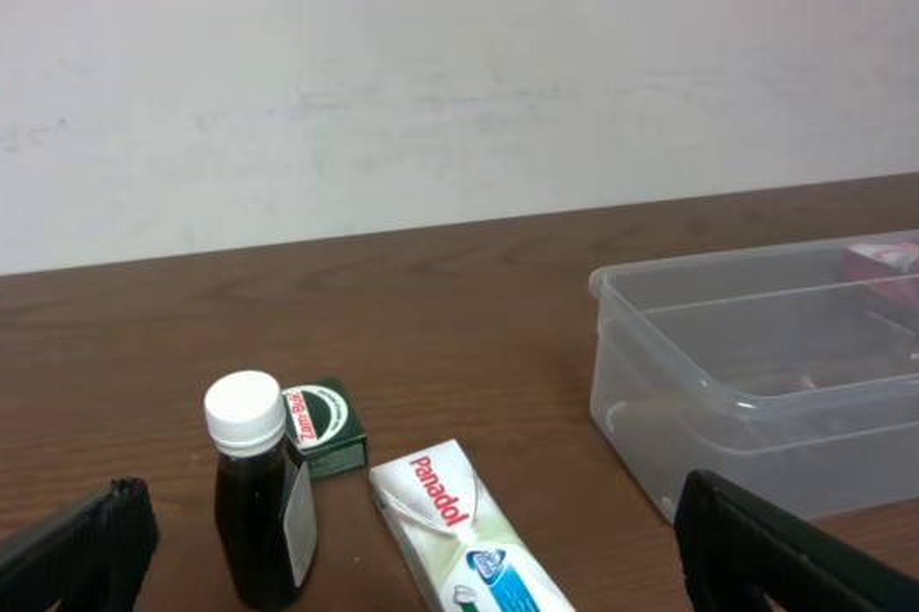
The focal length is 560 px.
Input: Which half of the frame is the better place to drop a tool that must not touch the white cap at [245, 410], right or left?
Output: right
Input: Which side edge of the image, right or left, would the white cap at [245, 410] reach first if pushed sideways along the shortest route out?
Output: left
